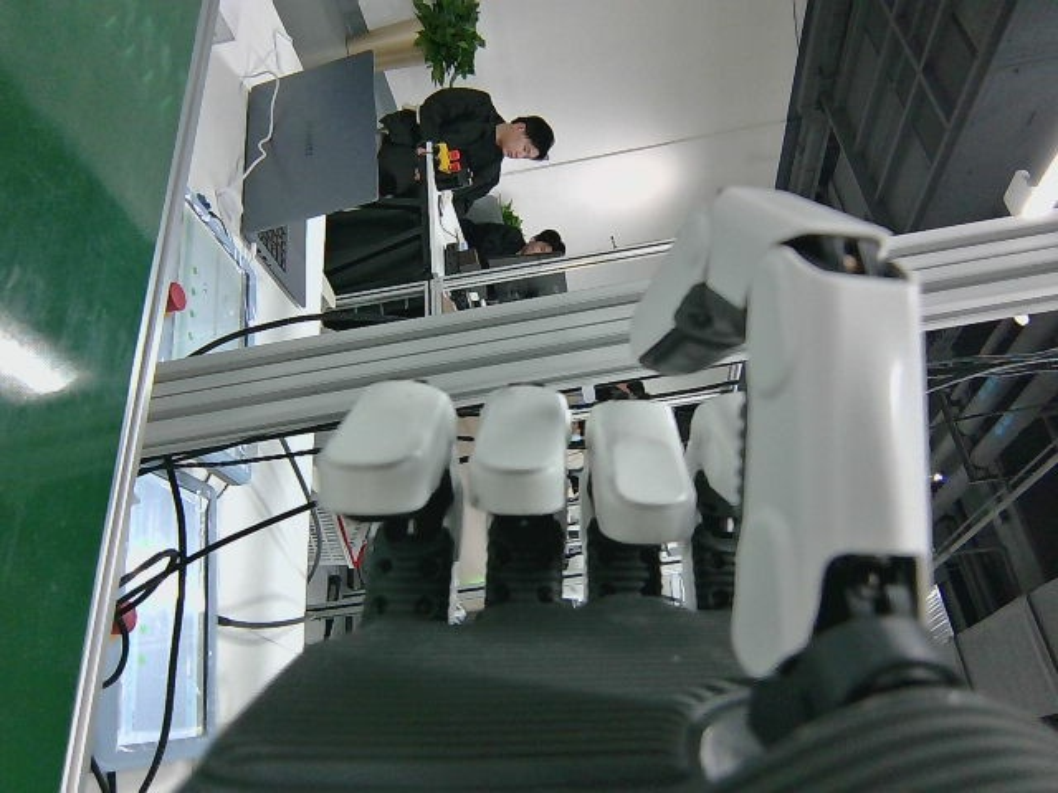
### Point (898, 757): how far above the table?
230 mm

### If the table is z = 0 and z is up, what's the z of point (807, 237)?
239 mm

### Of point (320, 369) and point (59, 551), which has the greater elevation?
point (320, 369)

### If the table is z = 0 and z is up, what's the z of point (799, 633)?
227 mm

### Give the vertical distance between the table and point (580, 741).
197 mm

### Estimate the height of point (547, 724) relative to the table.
193 mm

